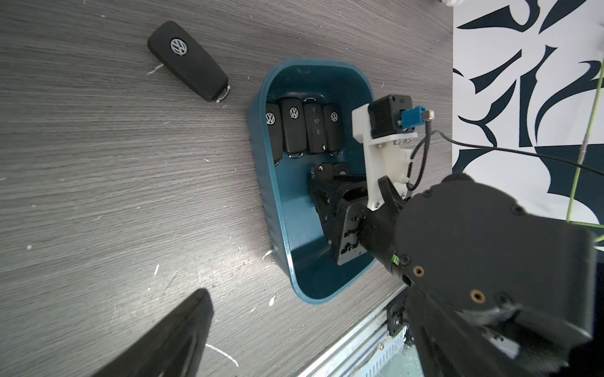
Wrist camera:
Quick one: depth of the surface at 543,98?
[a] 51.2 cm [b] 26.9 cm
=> a
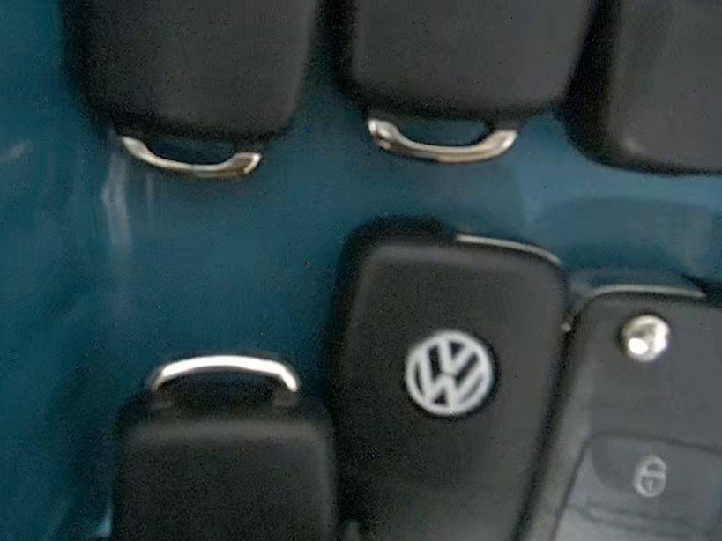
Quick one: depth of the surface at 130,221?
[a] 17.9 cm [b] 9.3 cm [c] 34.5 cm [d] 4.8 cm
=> b
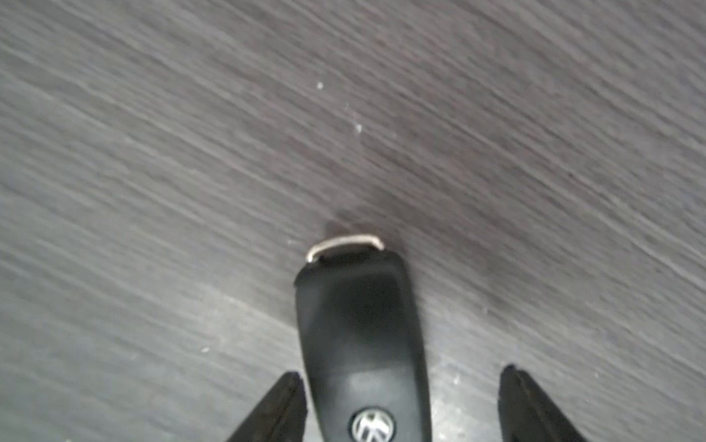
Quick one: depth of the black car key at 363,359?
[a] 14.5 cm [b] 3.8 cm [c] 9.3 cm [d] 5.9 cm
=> c
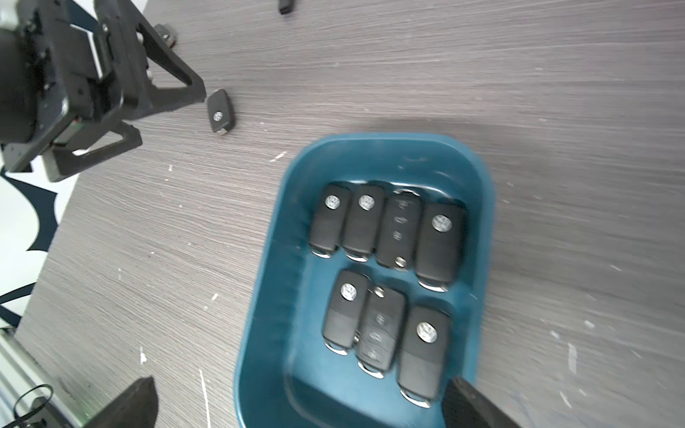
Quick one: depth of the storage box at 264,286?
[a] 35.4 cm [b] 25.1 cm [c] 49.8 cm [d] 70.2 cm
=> b
